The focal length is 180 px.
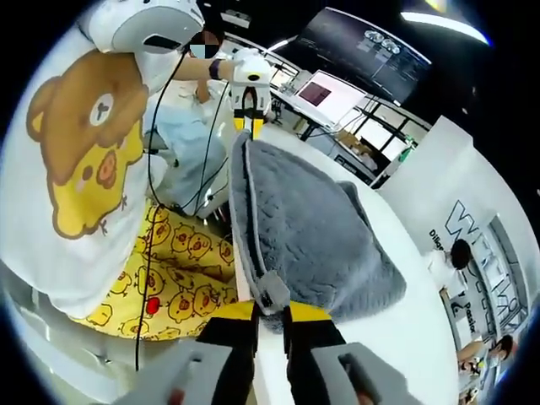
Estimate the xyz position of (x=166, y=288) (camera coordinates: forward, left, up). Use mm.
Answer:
(309, 225, -152)

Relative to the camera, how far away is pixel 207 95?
91.3 centimetres

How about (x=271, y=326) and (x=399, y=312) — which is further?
(x=399, y=312)

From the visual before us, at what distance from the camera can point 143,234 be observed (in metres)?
0.346

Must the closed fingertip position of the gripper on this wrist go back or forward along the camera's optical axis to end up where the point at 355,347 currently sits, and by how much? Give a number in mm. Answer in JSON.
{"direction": "back", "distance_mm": 75}

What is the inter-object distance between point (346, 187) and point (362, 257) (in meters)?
0.239

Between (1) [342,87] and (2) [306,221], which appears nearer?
(2) [306,221]

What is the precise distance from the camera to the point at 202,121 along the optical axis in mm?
901

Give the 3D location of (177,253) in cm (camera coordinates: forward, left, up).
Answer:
(39.5, 23.7, -9.2)

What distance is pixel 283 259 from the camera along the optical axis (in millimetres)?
199

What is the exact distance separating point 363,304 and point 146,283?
400 mm

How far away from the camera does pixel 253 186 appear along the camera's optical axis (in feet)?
0.786

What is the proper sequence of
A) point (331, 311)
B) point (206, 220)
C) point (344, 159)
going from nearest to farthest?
point (331, 311) → point (206, 220) → point (344, 159)

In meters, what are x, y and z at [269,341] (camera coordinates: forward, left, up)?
(0.127, 0.002, -0.108)

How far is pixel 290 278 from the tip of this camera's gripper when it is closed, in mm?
62

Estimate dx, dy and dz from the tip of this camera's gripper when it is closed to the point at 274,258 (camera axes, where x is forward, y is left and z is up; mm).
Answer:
(65, 8, 9)

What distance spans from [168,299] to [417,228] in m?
3.154

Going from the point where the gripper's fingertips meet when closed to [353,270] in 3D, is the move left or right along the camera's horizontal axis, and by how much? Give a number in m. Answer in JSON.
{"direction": "right", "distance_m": 0.111}

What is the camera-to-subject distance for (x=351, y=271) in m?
0.238

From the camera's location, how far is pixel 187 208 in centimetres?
106.7

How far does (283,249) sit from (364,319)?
16.5 centimetres

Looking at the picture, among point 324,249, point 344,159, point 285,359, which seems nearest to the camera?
point 285,359

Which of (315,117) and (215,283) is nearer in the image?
(215,283)

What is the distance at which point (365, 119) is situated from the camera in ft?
12.716

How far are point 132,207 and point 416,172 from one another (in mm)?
3333

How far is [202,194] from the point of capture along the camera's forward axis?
1.084 metres

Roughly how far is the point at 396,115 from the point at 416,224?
9.512 feet
